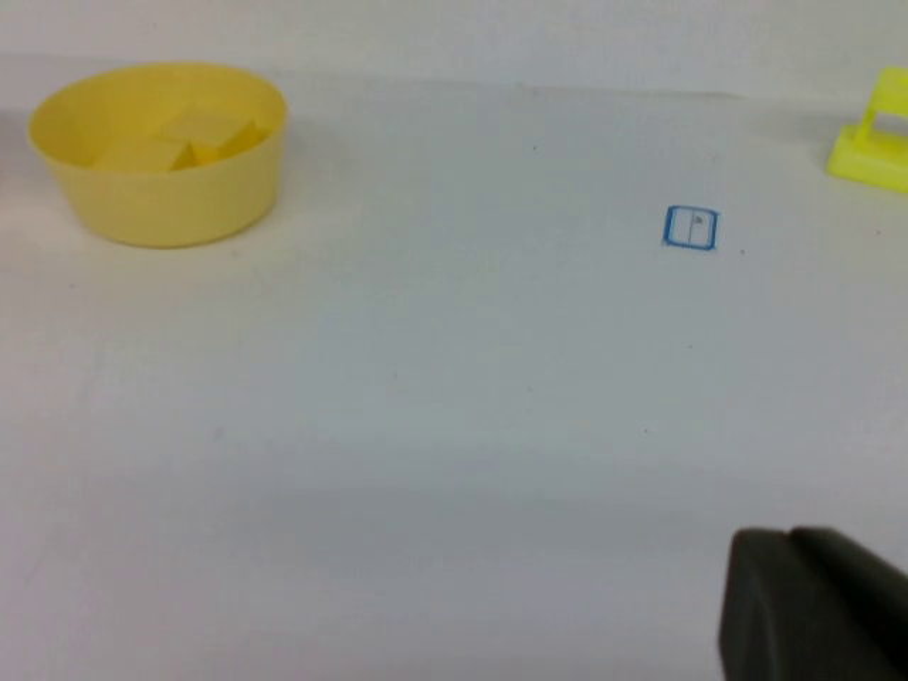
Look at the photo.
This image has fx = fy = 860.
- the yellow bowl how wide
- Around 114 mm, I'd say.
